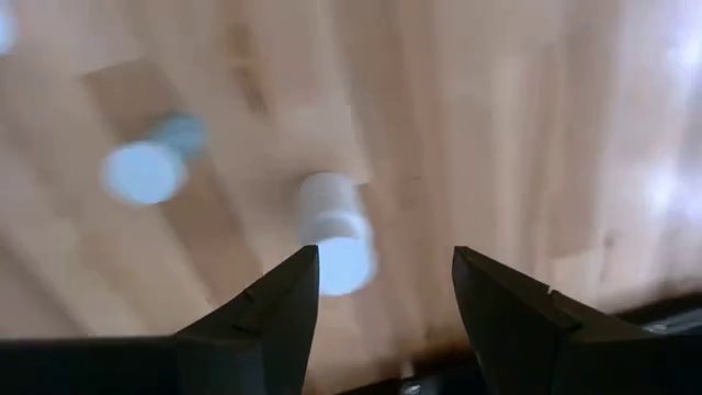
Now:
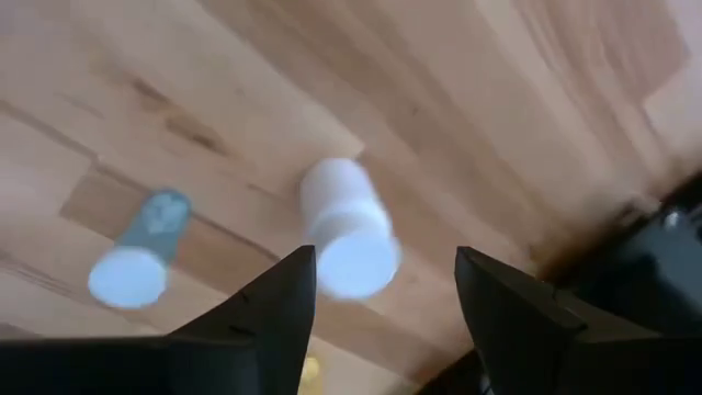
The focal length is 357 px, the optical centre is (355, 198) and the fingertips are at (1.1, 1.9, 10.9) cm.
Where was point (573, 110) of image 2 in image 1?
[512, 241]
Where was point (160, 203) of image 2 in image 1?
[181, 126]
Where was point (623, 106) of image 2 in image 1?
[540, 257]
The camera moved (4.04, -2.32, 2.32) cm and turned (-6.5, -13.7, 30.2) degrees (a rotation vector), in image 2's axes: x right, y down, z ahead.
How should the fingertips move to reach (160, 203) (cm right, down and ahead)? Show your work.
In image 1: (181, 126)
Lens distortion: small
Corrected for the turn = (181, 126) rotated by (6.5, 13.7, -30.2) degrees = (251, 163)
Shift in x = 251 - 160 = 91 px
Pixels from centre = 251 - 355 = -104 px
Depth = (focal length * move right - pixels from centre * move ahead) / shift = (357 * 4.04 - (-104) * 2.32) / 91 = (1442.28 - (-241.28)) / 91 = 1683.56 / 91 = 18.5 cm
Right of the camera = (x - centre x) * depth / focal length = (160 - 355) * 18.5 / 357 = -10.1 cm
Down from the camera = (y - centre y) * depth / focal length = (203 - 198) * 18.5 / 357 = 0.3 cm
Offset = (right, down, depth) - fingertips = (-10.1, 0.3, 18.5) - (1.1, 1.9, 10.9) = (-11.2, -1.6, 7.6) cm
Would the fingertips close on that exact spot? no
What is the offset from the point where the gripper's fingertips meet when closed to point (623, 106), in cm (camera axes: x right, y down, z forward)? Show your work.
In image 1: (540, 257)
Lens distortion: small
Corrected for the turn = (540, 257) rotated by (6.5, 13.7, -30.2) degrees = (658, 81)
Shift in x = 658 - 623 = 35 px
Pixels from centre = 658 - 355 = 303 px
Depth = (focal length * move right - pixels from centre * move ahead) / shift = (357 * 4.04 - 303 * 2.32) / 35 = (1442.28 - 702.96) / 35 = 739.32 / 35 = 21.1 cm
Right of the camera ~ 16.1 cm
Down from the camera ~ -5.5 cm
Offset = (right, down, depth) - fingertips = (16.1, -5.5, 21.1) - (1.1, 1.9, 10.9) = (15.0, -7.4, 10.2) cm
Would the fingertips close on that exact spot? no
